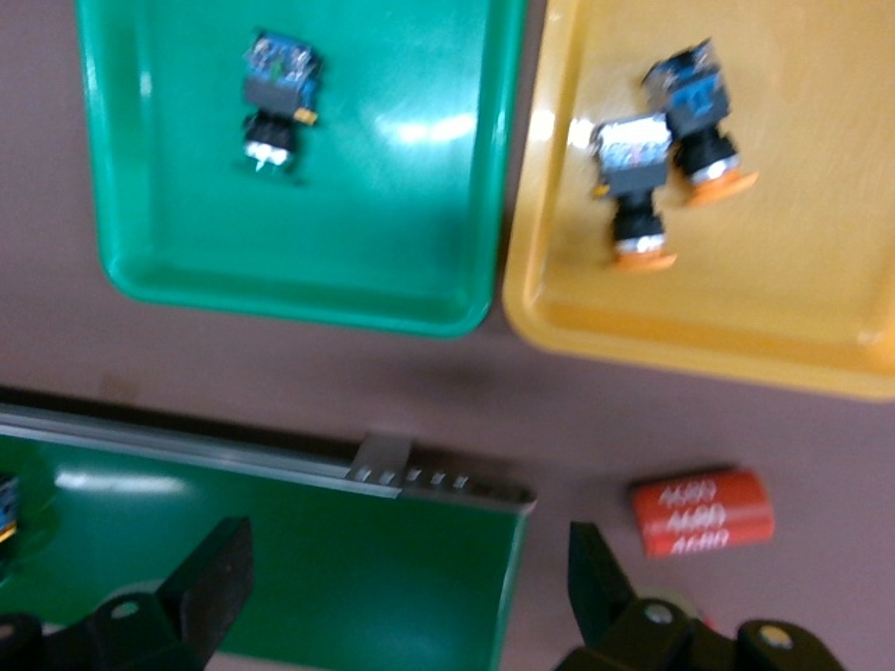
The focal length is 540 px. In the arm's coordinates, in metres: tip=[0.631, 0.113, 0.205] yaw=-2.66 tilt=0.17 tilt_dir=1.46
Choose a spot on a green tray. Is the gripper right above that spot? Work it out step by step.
Green tray: pixel (374, 236)
Going straight down, the gripper lands at: (461, 346)
Gap right in the picture: about -0.056 m
Gap up in the picture: about 0.073 m
Picture right, in the arm's axes = (cos(yaw), sin(yaw)) = (cos(-2.66), sin(-2.66)) = (-0.886, -0.463)
Picture up, in the arm's axes = (-sin(yaw), cos(yaw)) = (0.463, -0.886)
Move = gap right * picture right + gap up * picture up = -0.056 * (-0.886, -0.463) + 0.073 * (0.463, -0.886) = (0.083, -0.039) m
Target = tip + move = (0.631, 0.113) + (0.083, -0.039) = (0.714, 0.074) m
Length of the move = sqrt(0.083^2 + (-0.039)^2) = 0.092 m
Lined up (within 0.02 m)? 0.092 >= 0.02, so no
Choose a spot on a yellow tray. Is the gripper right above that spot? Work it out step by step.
Yellow tray: pixel (778, 292)
Going straight down, the gripper lands at: (461, 346)
Gap right in the picture: about 0.199 m
Gap up in the picture: about 0.038 m
Picture right, in the arm's axes = (cos(yaw), sin(yaw)) = (cos(-2.66), sin(-2.66)) = (-0.886, -0.463)
Picture up, in the arm's axes = (-sin(yaw), cos(yaw)) = (0.463, -0.886)
Move = gap right * picture right + gap up * picture up = 0.199 * (-0.886, -0.463) + 0.038 * (0.463, -0.886) = (-0.159, -0.126) m
Target = tip + move = (0.631, 0.113) + (-0.159, -0.126) = (0.472, -0.013) m
Length of the move = sqrt((-0.159)^2 + (-0.126)^2) = 0.203 m
Lined up (within 0.02 m)? 0.203 >= 0.02, so no
